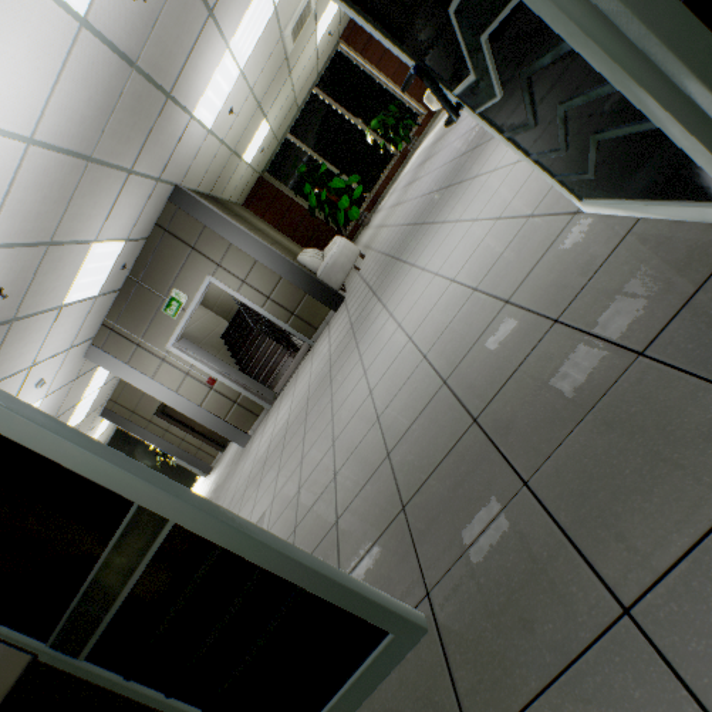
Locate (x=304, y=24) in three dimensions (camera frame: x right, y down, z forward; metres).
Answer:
(-0.97, -6.10, 8.68)

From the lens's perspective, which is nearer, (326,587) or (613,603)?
(613,603)

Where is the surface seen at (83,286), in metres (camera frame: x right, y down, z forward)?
(-3.80, -0.96, 6.26)

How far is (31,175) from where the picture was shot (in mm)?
3967

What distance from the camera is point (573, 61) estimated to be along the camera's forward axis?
1143mm

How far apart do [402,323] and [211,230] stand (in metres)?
5.08

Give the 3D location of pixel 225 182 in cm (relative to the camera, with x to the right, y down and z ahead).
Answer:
(-290, -379, 1011)

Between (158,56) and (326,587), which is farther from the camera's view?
(158,56)

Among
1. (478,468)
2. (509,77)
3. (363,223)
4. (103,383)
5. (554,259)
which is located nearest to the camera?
(509,77)

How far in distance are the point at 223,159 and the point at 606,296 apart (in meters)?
8.95

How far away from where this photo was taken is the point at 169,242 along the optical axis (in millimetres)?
7601

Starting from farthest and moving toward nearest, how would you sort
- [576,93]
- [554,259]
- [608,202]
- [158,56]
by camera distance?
[158,56], [554,259], [608,202], [576,93]

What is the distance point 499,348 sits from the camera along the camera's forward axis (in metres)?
2.07

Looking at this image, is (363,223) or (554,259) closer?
(554,259)

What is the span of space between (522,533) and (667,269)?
919 millimetres

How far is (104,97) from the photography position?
14.2 feet

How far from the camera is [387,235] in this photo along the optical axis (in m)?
7.94

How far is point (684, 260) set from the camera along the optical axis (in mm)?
1393

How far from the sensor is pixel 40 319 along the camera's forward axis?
5.63 meters

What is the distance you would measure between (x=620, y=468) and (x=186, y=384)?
8047 millimetres

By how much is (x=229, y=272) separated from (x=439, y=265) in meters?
4.96

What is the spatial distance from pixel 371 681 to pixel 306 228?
13.2 m

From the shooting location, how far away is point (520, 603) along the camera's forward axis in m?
1.16
